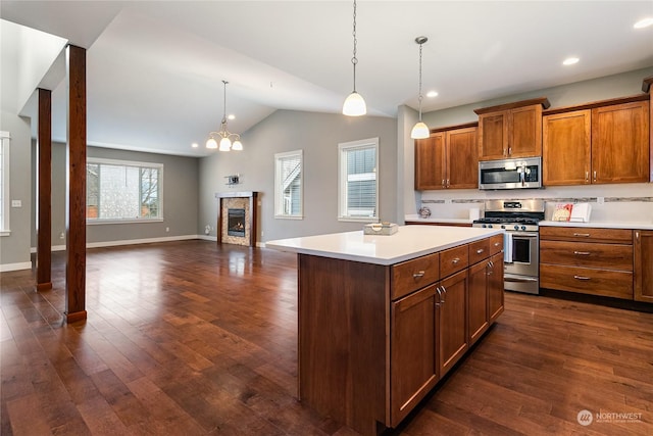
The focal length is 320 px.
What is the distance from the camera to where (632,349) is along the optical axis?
8.20 ft

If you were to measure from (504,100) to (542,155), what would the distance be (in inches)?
40.0

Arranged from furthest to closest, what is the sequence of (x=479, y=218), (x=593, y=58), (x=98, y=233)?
(x=98, y=233)
(x=479, y=218)
(x=593, y=58)

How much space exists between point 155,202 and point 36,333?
7.41 meters

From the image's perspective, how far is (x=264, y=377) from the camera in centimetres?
211

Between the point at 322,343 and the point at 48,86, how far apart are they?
4855 mm

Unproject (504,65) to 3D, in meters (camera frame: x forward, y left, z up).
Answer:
(3.63, -1.99, 1.70)

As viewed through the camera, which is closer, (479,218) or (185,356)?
(185,356)

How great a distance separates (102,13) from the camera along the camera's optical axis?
2631mm

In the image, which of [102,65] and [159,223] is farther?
[159,223]

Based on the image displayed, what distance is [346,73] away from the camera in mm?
3902

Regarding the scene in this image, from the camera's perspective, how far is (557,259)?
385 centimetres

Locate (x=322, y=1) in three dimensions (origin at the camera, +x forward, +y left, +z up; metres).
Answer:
(2.54, 0.03, 1.70)

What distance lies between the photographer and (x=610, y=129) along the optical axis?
376cm

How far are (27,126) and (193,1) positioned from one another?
492 cm

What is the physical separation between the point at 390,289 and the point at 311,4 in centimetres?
234

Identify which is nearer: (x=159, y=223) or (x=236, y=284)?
(x=236, y=284)

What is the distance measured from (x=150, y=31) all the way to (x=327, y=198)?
13.7 feet

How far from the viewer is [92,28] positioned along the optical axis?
2.82m

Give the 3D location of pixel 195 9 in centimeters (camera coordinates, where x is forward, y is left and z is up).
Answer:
(266, 107, 171)

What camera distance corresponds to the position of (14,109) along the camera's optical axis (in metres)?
5.25

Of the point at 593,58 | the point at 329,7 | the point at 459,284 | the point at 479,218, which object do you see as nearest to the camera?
the point at 459,284

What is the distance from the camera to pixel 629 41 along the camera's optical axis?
3.11 meters
